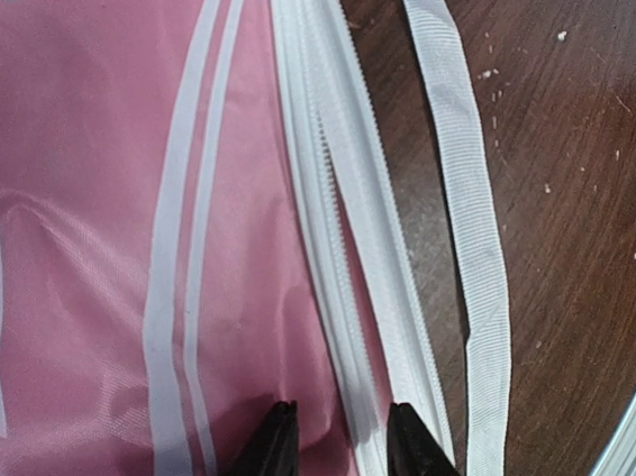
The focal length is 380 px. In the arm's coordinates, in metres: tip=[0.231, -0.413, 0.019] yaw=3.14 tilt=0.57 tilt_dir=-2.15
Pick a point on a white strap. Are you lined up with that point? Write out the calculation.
White strap: pixel (437, 44)
Spot straight below the gripper: (334, 410)
Offset right in the picture ≈ 0.035 m
Offset up in the picture ≈ 0.114 m
Picture right, in the arm's axes = (cos(yaw), sin(yaw)) = (cos(3.14), sin(3.14)) = (-1.000, 0.002)
Picture up, in the arm's axes = (-sin(yaw), cos(yaw)) = (-0.002, -1.000)
Move = offset right · picture right + offset up · picture up = 0.035 · (-1.000, 0.002) + 0.114 · (-0.002, -1.000) = (-0.035, -0.114) m
Target = tip + move = (0.231, -0.413) + (-0.035, -0.114) = (0.196, -0.527) m
Distance to move = √((-0.035)² + (-0.114)²) = 0.119 m
Lined up (within 0.02 m)? 0.119 ≥ 0.02, so no
